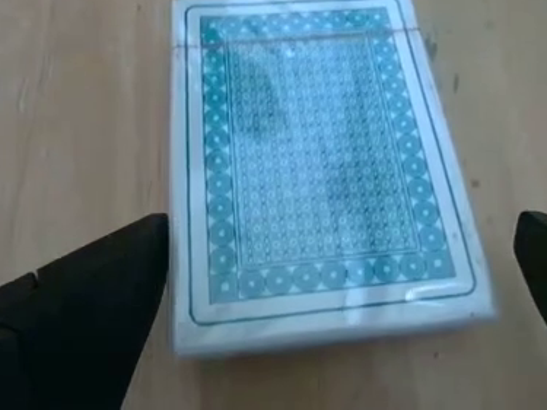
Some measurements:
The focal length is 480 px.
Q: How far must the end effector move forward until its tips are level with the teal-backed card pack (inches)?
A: 0.3 inches
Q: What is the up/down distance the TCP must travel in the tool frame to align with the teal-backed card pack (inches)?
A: 0.7 inches up
